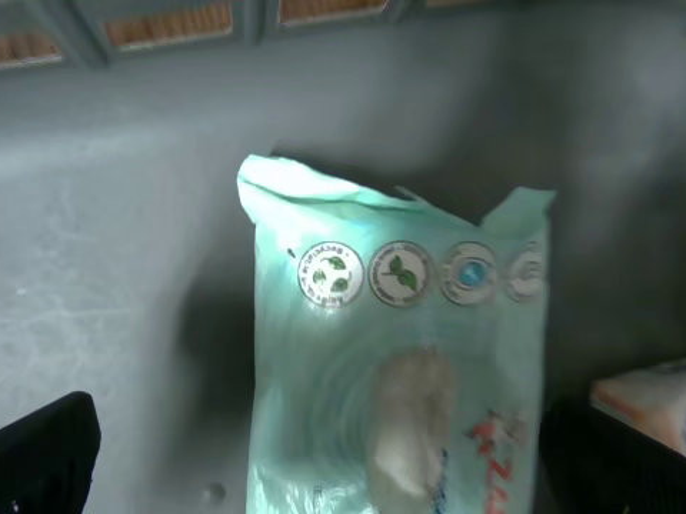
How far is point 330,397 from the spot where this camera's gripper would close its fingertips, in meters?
0.010

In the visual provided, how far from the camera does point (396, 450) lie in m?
0.104

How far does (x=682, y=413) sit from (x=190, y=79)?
158 millimetres

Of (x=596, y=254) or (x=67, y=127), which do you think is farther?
(x=596, y=254)

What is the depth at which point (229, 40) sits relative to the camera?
0.346 ft

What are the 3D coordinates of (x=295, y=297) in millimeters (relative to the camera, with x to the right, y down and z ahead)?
(-11, 9, 104)

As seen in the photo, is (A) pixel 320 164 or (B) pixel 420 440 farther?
(A) pixel 320 164

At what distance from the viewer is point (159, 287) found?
0.388 feet

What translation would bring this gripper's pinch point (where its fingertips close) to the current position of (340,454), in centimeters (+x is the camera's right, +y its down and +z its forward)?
(0.6, 1.1, 1.1)

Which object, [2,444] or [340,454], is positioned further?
[340,454]

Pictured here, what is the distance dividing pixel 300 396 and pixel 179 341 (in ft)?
0.127

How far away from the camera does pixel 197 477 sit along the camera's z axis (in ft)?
0.405

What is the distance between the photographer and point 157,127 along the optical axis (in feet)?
0.374

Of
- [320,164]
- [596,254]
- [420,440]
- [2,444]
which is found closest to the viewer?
[2,444]

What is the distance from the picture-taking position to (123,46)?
97 mm

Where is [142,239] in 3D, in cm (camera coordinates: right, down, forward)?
(-5.2, -0.5, 11.6)

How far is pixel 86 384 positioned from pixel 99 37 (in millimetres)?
84

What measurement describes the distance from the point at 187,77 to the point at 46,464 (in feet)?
0.290

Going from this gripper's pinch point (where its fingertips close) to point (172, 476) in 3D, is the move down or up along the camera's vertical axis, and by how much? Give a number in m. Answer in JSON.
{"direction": "down", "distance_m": 0.025}

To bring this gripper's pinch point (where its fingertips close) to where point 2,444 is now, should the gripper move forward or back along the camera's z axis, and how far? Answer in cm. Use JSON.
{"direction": "back", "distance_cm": 2.5}

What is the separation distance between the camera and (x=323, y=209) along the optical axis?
4.18 inches

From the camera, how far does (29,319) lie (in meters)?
0.112

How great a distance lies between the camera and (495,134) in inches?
5.38

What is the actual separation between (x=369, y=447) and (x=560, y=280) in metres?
0.081

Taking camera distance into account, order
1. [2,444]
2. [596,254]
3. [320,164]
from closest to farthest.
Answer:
[2,444], [320,164], [596,254]

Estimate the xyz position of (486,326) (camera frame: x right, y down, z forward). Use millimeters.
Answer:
(33, 16, 110)

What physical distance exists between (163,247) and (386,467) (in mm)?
76
